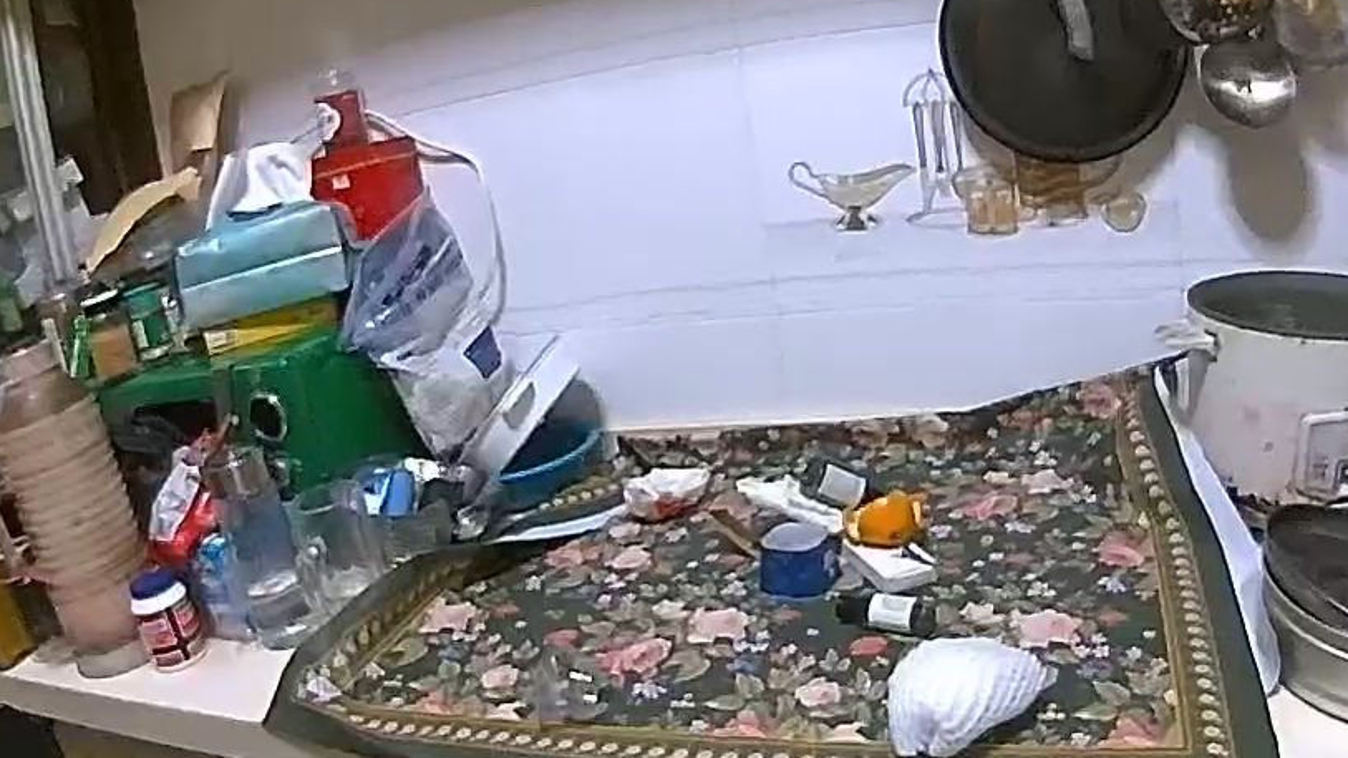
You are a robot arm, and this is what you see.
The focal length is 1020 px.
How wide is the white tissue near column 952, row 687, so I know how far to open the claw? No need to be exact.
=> 94 millimetres
